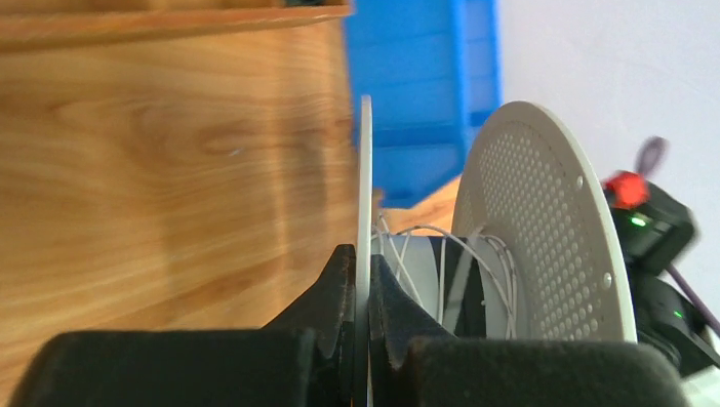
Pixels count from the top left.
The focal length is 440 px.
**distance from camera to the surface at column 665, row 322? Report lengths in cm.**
The depth is 33.8 centimetres.

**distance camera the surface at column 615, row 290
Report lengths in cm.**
About 10.7 centimetres.

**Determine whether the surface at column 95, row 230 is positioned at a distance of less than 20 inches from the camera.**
yes

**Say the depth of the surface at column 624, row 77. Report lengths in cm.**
That's 69.5 centimetres.

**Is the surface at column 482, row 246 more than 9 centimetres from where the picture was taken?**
yes

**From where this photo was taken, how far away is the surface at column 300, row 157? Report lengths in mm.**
I'd say 355 millimetres.

